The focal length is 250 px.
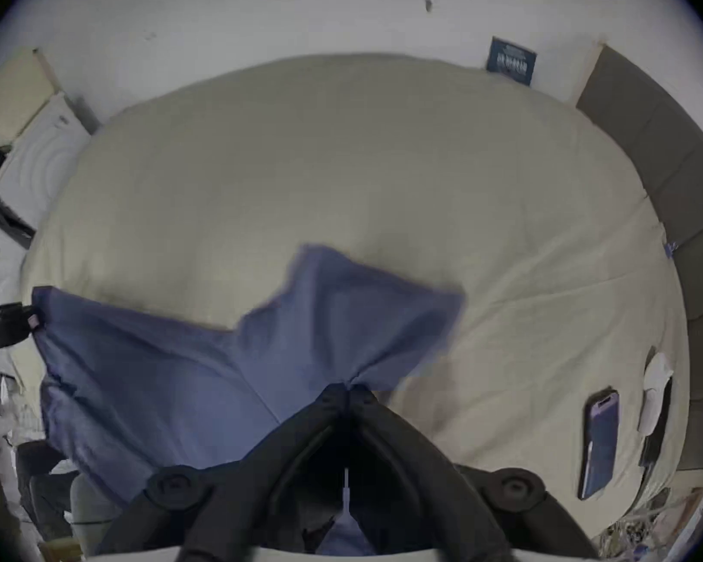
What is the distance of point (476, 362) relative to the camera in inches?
8.42

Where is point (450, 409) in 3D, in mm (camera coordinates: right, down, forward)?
(94, 122, 200)

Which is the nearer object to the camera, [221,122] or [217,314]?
[217,314]

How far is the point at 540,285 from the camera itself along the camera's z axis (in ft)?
0.772

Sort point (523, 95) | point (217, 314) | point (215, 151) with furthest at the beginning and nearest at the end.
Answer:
point (523, 95) → point (215, 151) → point (217, 314)

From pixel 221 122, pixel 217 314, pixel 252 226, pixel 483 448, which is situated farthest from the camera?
pixel 221 122

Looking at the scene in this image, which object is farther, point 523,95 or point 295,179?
point 523,95

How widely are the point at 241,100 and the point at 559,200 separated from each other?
66.7 centimetres

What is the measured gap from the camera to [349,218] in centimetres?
27.8

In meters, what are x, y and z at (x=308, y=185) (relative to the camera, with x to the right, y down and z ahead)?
(-0.055, -0.124, 0.300)

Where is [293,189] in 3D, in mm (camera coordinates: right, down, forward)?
(-75, -119, 299)

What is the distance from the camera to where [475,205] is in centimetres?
27.9

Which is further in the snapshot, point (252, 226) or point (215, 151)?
point (215, 151)

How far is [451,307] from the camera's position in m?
0.234

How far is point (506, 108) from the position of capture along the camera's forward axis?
1.283 feet

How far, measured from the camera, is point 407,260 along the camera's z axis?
10.05 inches

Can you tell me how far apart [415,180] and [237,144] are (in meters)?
0.303

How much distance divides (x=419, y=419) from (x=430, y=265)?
0.510 feet

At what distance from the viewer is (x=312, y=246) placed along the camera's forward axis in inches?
10.44

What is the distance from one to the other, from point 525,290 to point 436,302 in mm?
115

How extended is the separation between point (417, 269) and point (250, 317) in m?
0.180

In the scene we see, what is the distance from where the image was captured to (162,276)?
259 mm

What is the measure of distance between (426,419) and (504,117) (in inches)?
22.00
